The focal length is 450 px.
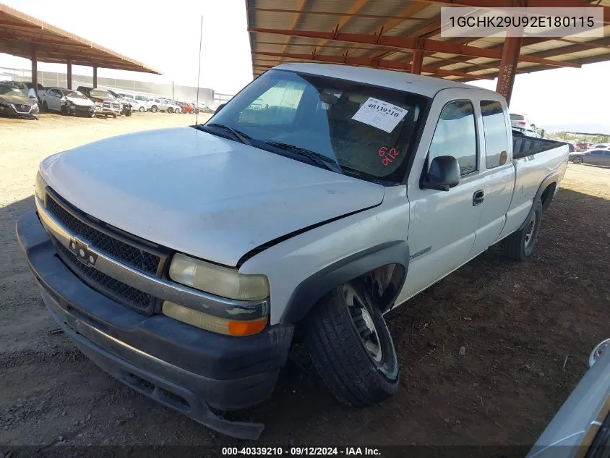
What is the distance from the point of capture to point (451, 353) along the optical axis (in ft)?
11.1

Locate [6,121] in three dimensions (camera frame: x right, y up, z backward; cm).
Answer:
(-1149, 415, -1719)

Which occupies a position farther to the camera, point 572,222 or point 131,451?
point 572,222

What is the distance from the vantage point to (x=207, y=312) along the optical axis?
1865 millimetres

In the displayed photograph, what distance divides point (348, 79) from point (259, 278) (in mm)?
1973

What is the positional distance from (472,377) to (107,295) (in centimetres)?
244

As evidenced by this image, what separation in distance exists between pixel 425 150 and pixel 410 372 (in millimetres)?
1504

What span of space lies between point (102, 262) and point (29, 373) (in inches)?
42.2

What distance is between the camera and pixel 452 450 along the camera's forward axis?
2434 mm

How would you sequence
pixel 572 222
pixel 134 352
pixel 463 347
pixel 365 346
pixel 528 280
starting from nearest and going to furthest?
pixel 134 352
pixel 365 346
pixel 463 347
pixel 528 280
pixel 572 222

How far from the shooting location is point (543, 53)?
15.2 meters

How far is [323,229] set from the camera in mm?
2152

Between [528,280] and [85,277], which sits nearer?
[85,277]

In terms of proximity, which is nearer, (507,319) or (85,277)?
(85,277)

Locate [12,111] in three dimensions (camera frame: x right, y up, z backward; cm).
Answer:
(-1196, 479, -1826)

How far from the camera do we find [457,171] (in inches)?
110

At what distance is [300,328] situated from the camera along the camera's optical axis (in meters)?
2.29

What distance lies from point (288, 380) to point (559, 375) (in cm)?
206

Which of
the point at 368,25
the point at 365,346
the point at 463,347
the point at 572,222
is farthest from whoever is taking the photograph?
the point at 368,25

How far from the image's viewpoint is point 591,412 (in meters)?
1.52

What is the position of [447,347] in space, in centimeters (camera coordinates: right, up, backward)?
(110, -92, -345)

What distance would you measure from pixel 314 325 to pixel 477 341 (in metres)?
1.95

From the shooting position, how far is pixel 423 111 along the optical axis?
2.99 metres
